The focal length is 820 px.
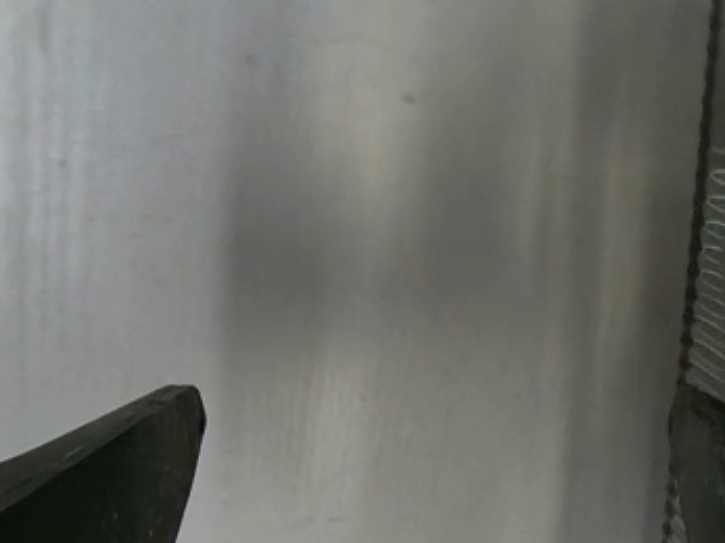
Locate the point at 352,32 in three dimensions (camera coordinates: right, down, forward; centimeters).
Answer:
(-0.2, -5.6, 19.8)

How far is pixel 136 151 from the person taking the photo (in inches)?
7.84

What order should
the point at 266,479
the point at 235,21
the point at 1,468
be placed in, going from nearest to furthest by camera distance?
the point at 1,468, the point at 235,21, the point at 266,479

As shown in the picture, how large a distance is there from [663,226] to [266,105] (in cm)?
10.9

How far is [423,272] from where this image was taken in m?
0.212

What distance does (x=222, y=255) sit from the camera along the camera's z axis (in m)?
0.206

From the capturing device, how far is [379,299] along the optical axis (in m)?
0.212

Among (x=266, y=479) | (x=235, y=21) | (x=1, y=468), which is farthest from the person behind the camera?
(x=266, y=479)

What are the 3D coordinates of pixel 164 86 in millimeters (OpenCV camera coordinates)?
(-45, -42, 197)

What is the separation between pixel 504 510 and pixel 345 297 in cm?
7.8

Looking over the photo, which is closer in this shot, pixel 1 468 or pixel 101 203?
pixel 1 468

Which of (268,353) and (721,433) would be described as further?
(268,353)

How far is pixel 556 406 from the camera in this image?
224mm

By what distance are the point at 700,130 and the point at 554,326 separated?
6.5cm

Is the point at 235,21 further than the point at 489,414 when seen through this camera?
No

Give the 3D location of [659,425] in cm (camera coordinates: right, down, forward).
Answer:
(8.6, 4.5, 22.8)

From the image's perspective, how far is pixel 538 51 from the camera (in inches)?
8.00

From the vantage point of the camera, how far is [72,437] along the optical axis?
120 mm

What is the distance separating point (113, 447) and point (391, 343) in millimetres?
105

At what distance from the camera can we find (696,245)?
21.7 centimetres

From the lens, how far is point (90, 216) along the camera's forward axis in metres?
0.201

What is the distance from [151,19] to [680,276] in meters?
0.149

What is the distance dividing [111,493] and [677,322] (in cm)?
16.3
